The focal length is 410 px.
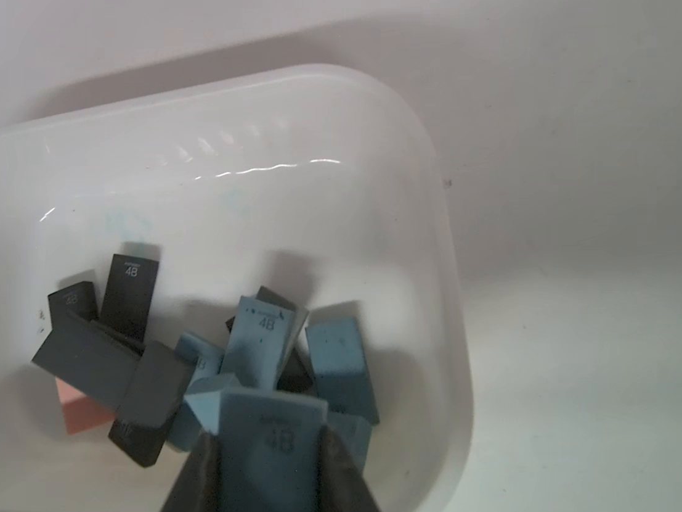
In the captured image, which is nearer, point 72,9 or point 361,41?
point 361,41

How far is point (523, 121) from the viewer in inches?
8.69

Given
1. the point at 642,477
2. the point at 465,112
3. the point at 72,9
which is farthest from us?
the point at 72,9

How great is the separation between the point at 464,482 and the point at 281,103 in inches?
6.75

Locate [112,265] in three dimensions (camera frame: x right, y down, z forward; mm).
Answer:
(-127, 5, 213)

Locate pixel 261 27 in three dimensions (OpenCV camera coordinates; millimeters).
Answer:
(-49, -131, 240)

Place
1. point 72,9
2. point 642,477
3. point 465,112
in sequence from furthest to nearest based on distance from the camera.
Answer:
point 72,9 > point 465,112 > point 642,477

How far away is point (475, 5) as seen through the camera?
0.760 ft

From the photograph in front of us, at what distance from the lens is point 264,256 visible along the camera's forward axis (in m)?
0.22

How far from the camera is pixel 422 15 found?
0.765 ft

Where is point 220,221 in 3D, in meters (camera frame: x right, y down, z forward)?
(-0.067, -0.018, 0.221)

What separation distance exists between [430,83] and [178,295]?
0.565ft

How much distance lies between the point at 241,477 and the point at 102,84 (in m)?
0.26

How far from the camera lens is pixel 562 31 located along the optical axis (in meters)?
0.23

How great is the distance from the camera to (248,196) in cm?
22.1

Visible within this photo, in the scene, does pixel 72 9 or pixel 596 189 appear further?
pixel 72 9

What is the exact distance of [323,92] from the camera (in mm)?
168

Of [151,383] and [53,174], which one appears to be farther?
[53,174]

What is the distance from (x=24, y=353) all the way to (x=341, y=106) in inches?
8.69

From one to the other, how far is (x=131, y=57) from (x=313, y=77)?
16.2 cm

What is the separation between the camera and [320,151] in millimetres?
209

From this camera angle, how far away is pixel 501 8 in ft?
0.76

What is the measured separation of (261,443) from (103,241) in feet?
0.62
